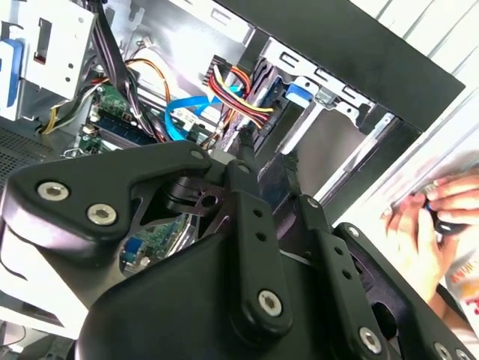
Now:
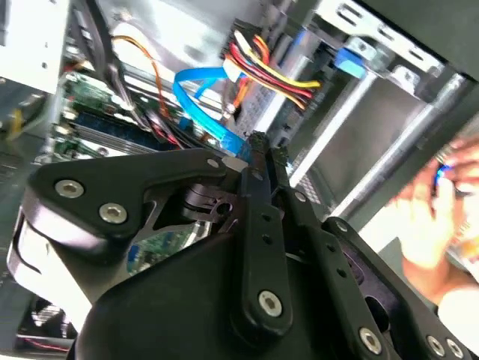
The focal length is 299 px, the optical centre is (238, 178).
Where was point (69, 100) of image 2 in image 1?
[95, 106]
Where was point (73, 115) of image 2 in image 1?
[96, 119]
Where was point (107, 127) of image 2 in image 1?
[122, 131]
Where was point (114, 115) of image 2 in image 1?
[130, 122]
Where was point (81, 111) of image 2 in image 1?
[103, 116]
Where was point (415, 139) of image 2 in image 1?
[355, 163]
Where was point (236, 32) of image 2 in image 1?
[215, 65]
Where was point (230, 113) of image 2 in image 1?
[220, 129]
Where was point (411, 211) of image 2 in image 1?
[398, 243]
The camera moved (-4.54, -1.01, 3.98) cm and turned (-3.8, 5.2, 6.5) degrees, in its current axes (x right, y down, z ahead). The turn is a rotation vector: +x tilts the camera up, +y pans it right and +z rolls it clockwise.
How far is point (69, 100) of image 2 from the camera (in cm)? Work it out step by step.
Same point in image 1: (95, 106)
Lens distortion: small
With the camera's turn undone = (95, 106) rotated by (3.8, -5.2, -6.5) degrees = (48, 100)
Disparity in x = 48 - 69 = -21 px
Pixels from centre = 48 - 238 = -190 px
Depth = (focal length × move right - pixels from centre × move ahead) / disparity = (299 × (-4.54) - (-190) × 3.98) / (-21) = (-1357.46 - (-756.2)) / (-21) = -601.26 / (-21) = 28.6 cm
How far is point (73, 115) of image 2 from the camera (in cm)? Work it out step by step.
Same point in image 1: (96, 119)
Lens distortion: small
With the camera's turn undone = (96, 119) rotated by (3.8, -5.2, -6.5) degrees = (51, 114)
Disparity in x = 51 - 73 = -22 px
Pixels from centre = 51 - 238 = -187 px
Depth = (focal length × move right - pixels from centre × move ahead) / disparity = (299 × (-4.54) - (-187) × 3.98) / (-22) = (-1357.46 - (-744.26)) / (-22) = -613.2 / (-22) = 27.9 cm
